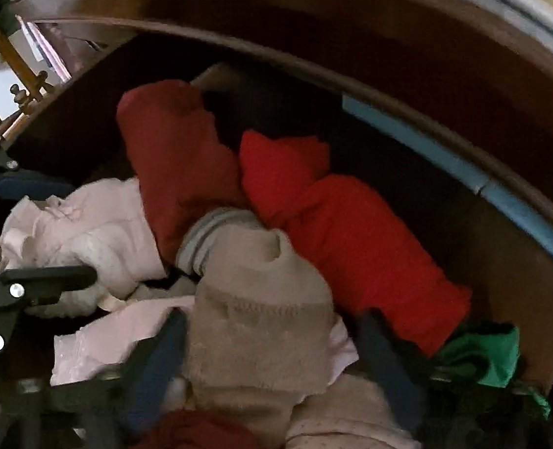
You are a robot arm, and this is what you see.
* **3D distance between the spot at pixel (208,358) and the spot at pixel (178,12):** 0.15 metres
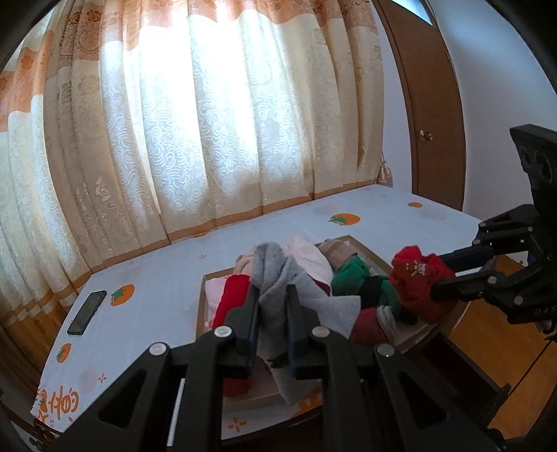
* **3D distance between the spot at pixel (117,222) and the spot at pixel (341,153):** 0.69 metres
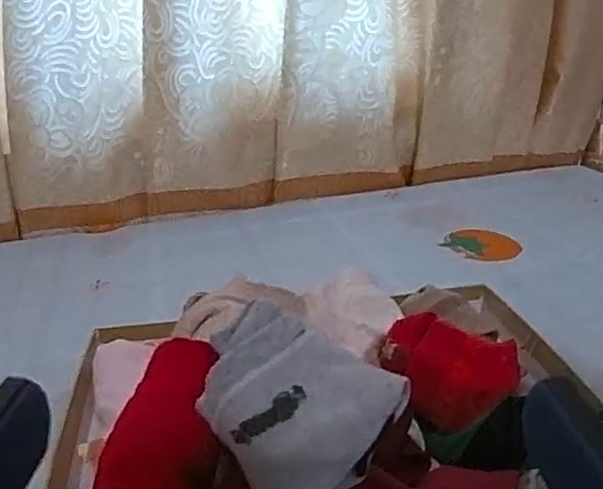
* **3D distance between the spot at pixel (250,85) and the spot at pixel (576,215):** 0.38 metres
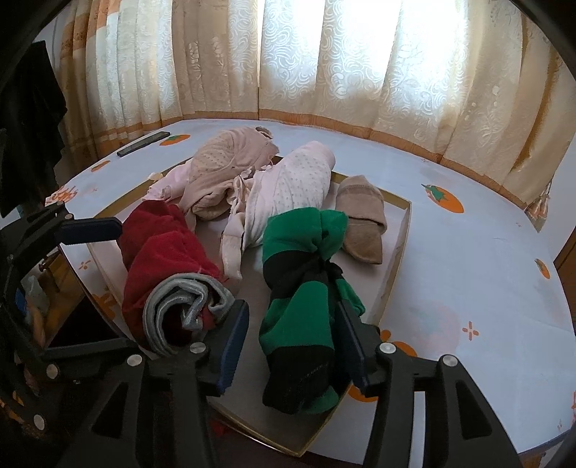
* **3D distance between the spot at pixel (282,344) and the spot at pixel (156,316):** 0.06 metres
